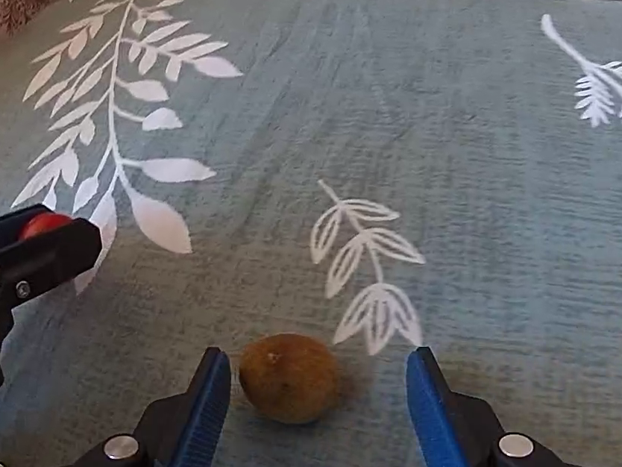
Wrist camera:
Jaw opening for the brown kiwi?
2.9 cm.
